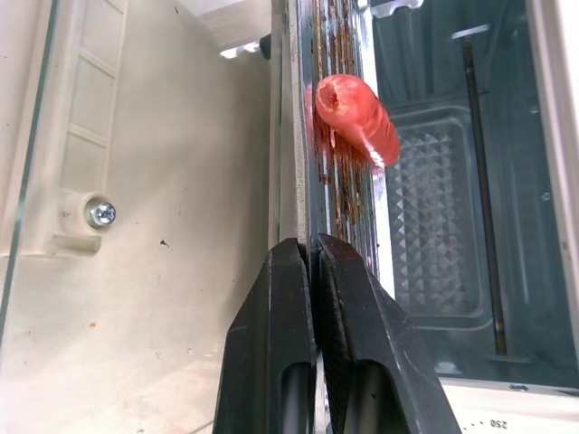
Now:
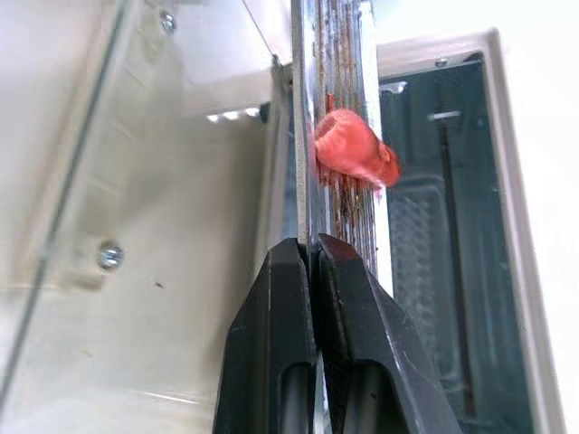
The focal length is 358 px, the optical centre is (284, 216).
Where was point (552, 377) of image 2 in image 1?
out of view
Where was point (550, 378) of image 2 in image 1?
out of view
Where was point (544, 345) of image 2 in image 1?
out of view
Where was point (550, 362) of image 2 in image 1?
out of view
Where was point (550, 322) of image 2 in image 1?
out of view
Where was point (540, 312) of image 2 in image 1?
out of view
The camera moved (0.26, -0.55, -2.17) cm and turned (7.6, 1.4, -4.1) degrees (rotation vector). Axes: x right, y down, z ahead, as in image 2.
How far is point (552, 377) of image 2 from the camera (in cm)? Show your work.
Match in image 1: out of view, so can't triangulate
Estimated depth ~ 17.3 cm
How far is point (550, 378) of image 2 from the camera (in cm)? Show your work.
Match in image 1: out of view, so can't triangulate
Estimated depth ~ 17.3 cm
